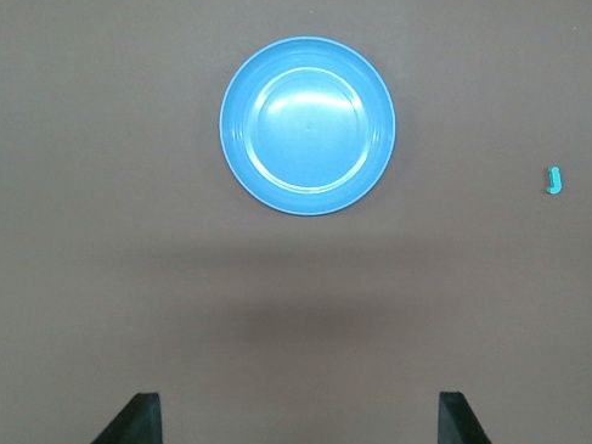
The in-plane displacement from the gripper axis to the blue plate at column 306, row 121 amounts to 1.8 cm left and 14.7 cm up.
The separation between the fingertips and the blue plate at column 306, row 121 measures 42.2 cm.
